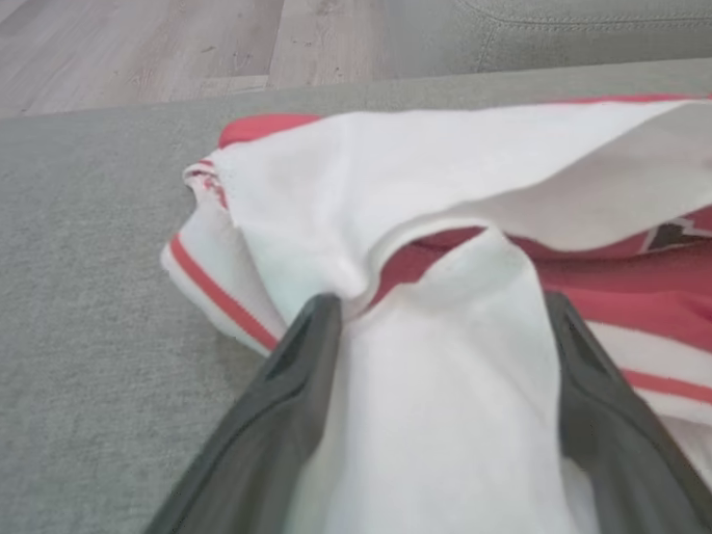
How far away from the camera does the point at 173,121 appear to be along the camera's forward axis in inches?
10.35

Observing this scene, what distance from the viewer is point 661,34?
0.397 metres

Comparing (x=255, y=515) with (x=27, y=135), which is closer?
(x=255, y=515)

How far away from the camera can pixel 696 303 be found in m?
0.107

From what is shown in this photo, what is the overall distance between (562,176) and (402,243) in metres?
0.036

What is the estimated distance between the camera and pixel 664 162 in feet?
0.339

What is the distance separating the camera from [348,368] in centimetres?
10.0

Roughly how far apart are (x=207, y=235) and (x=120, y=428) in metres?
0.054

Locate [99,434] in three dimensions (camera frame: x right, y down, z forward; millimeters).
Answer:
(-63, 42, 135)

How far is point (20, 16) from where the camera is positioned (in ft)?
4.644

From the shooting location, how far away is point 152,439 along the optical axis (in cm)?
13.2

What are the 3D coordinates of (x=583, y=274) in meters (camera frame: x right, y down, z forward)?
(0.057, 0.002, 0.121)

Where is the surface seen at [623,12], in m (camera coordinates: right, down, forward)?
(0.225, -0.217, 0.399)

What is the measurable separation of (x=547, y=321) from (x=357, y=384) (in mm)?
38

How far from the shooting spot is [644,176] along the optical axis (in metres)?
0.104

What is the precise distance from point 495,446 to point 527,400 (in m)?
0.010

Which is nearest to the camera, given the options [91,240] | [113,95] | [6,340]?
[6,340]

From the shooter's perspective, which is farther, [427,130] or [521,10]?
[521,10]

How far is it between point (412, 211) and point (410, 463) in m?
0.050

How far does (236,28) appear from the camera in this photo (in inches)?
49.48

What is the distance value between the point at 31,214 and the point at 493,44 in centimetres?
36.3

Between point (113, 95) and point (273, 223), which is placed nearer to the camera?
point (273, 223)

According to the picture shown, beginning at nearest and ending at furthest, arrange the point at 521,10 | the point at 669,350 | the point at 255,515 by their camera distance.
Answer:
the point at 255,515
the point at 669,350
the point at 521,10
